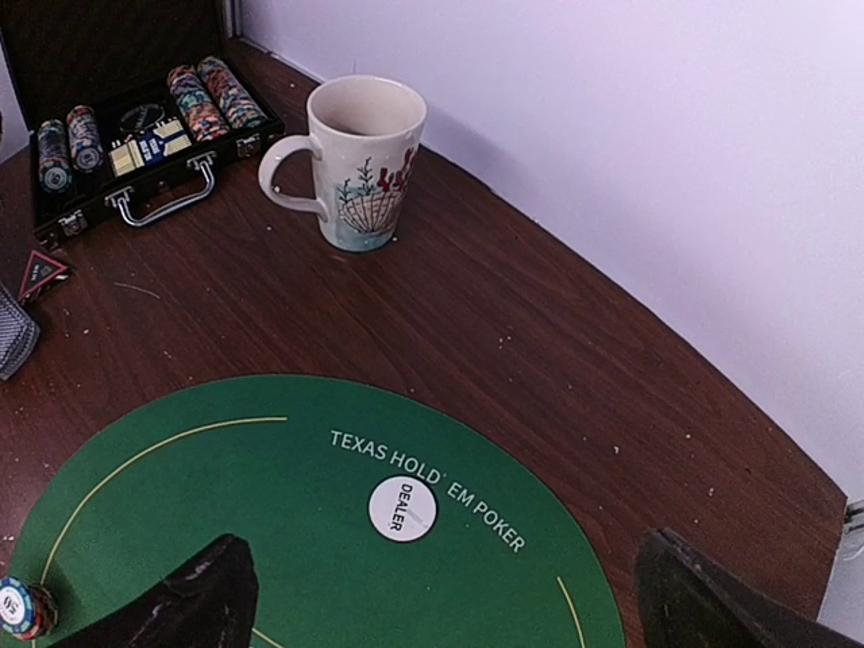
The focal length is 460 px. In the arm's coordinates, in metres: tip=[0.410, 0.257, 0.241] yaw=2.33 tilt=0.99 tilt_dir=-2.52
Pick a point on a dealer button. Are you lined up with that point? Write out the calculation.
Dealer button: at (402, 508)
Where the gripper would land if lowered straight down: (380, 575)
Error right in the picture ≈ 0.015 m
Error up in the picture ≈ 0.049 m
Picture right, in the arm's axes = (cos(yaw), sin(yaw)) = (cos(2.33), sin(2.33)) = (-0.688, 0.725)
Picture up, in the arm's axes = (-sin(yaw), cos(yaw)) = (-0.725, -0.688)
Move = error right * picture right + error up * picture up = 0.015 * (-0.688, 0.725) + 0.049 * (-0.725, -0.688) = (-0.046, -0.023) m
New position = tip + move = (0.410, 0.257) + (-0.046, -0.023) = (0.364, 0.234) m
Distance to move = sqrt((-0.046)^2 + (-0.023)^2) = 0.051 m
Lined up (within 0.02 m)? 0.051 >= 0.02, so no
